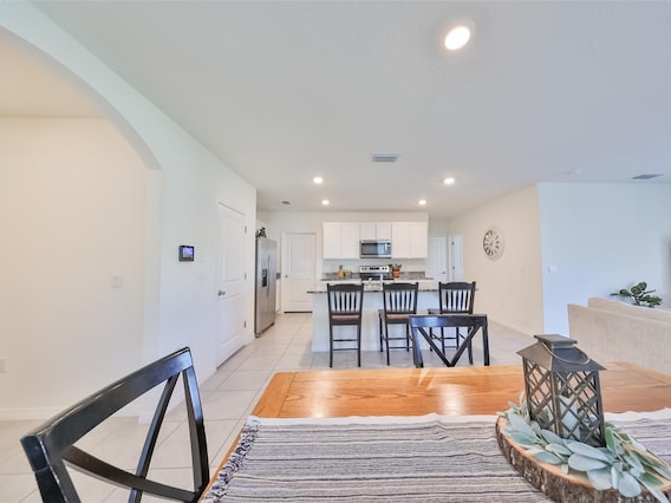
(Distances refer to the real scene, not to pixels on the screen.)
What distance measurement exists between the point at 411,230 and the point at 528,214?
231 cm

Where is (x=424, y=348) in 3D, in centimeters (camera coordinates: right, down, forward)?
(131, 140, 374)

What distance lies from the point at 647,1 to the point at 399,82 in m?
1.25

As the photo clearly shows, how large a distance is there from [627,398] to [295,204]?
537 cm

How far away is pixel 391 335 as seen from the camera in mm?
3766

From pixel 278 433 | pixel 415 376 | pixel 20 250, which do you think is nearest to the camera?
pixel 278 433

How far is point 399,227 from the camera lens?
19.7ft

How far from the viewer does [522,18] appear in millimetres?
1308

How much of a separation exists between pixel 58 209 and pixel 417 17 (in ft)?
9.91

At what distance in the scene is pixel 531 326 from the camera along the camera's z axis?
4.13m

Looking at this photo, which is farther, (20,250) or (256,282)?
(256,282)

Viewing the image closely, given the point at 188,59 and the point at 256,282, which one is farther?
the point at 256,282

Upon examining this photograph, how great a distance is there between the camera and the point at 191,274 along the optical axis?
8.78 feet

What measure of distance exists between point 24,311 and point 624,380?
12.9ft

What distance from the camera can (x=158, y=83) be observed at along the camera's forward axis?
76.6 inches

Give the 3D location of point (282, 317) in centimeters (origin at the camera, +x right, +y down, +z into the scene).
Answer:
(-112, 145, 597)

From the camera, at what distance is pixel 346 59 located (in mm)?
1641

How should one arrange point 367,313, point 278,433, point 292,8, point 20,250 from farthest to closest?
1. point 367,313
2. point 20,250
3. point 292,8
4. point 278,433

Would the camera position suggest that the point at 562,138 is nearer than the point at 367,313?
Yes

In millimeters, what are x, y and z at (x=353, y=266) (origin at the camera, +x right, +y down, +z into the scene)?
(485, 357, 6376)

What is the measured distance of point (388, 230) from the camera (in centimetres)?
601

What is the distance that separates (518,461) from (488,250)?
5.54 meters

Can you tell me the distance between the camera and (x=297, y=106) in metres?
2.14
